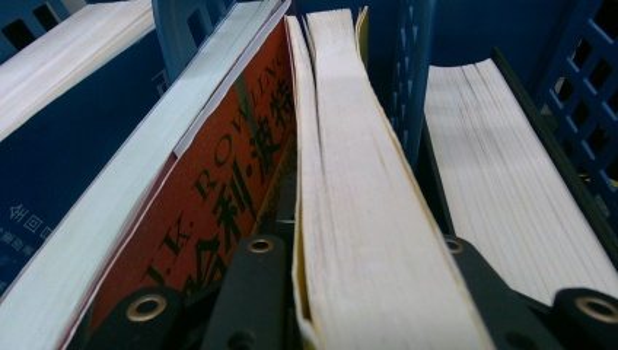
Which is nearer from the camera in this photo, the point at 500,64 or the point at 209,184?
the point at 209,184

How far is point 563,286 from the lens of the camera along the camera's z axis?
3.18 inches

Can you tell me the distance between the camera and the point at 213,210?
9.7cm

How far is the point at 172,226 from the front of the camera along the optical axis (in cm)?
8.1

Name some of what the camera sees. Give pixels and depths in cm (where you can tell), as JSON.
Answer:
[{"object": "dark blue book", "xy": [66, 146], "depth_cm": 10.9}, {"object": "orange-covered book", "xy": [219, 190], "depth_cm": 10.0}, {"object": "dark cover", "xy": [550, 145], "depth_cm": 11.0}, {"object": "yellow book", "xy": [365, 219]}]

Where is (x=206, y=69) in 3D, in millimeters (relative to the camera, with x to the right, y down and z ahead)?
(-36, -37, 110)

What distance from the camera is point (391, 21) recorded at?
0.170 meters

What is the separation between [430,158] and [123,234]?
0.096m

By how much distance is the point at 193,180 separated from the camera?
0.286 ft

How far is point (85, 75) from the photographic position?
112 mm

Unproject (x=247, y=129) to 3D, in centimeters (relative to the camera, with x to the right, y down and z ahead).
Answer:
(-2.2, -1.6, 11.3)

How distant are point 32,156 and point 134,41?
60mm

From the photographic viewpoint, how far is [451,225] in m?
0.095

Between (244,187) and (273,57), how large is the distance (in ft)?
0.163

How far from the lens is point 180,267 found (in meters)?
0.084

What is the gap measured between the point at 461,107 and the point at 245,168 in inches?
3.69

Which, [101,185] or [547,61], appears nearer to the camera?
[101,185]

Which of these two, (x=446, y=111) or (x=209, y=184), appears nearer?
(x=209, y=184)
